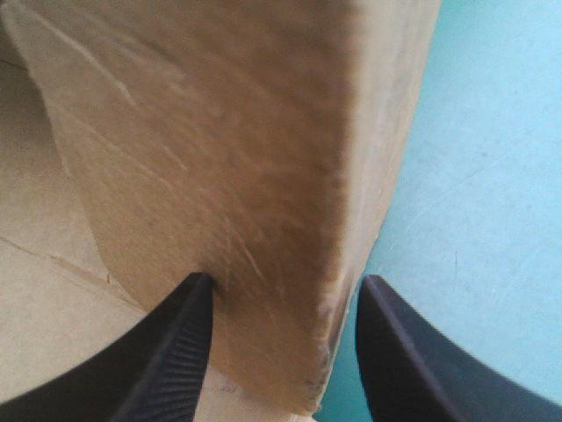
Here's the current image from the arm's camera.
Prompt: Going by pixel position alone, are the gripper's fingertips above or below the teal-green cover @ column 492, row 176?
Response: below

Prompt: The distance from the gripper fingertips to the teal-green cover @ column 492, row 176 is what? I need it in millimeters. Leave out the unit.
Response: 137

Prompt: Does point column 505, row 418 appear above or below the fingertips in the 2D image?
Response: below

